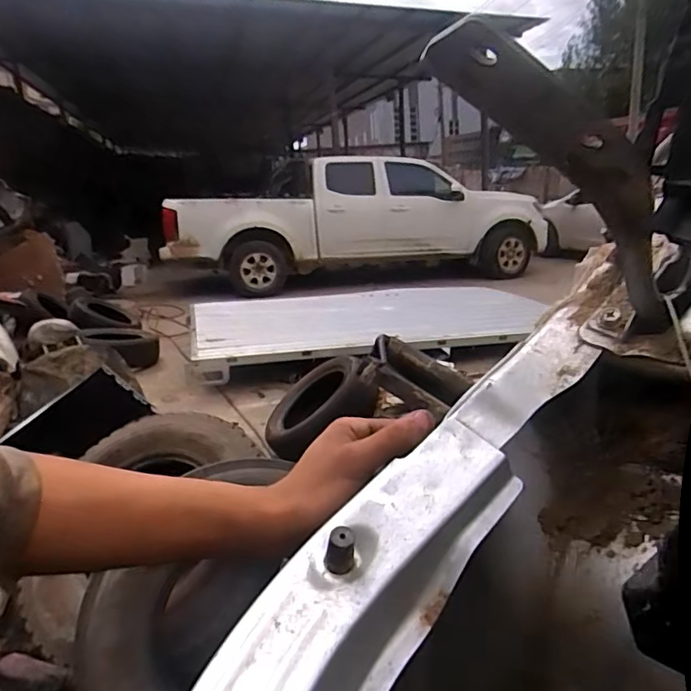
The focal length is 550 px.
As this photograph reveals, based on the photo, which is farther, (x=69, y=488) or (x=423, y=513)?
(x=69, y=488)

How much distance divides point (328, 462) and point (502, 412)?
113 mm

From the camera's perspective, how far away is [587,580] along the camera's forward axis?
29.8 centimetres

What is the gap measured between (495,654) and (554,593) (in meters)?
0.082

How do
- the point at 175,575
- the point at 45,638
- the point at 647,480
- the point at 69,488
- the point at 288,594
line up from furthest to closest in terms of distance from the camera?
the point at 45,638, the point at 175,575, the point at 69,488, the point at 647,480, the point at 288,594

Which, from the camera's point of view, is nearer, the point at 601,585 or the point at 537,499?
the point at 601,585

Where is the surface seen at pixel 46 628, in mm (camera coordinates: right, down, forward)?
(-812, 768, 1505)

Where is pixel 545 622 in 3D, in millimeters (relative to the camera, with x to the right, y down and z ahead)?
(112, 155, 309)

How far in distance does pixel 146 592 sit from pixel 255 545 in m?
1.043

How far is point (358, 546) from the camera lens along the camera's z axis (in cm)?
28.1

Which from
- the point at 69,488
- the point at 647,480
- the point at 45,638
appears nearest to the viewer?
the point at 647,480

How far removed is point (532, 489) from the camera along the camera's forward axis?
32.4cm

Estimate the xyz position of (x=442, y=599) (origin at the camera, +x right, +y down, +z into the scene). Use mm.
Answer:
(48, 125, 272)

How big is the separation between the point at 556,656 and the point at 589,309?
7.83 inches

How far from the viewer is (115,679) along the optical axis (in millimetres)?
1151

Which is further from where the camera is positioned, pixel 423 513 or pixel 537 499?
pixel 537 499

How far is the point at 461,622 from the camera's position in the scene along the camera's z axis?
378 mm

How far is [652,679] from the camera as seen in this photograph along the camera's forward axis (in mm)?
260

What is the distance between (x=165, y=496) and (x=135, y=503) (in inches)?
0.70

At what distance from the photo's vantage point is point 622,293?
0.325 metres

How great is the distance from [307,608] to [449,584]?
70mm

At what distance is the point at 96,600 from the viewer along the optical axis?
1.219 metres

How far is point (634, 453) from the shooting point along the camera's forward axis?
308 mm
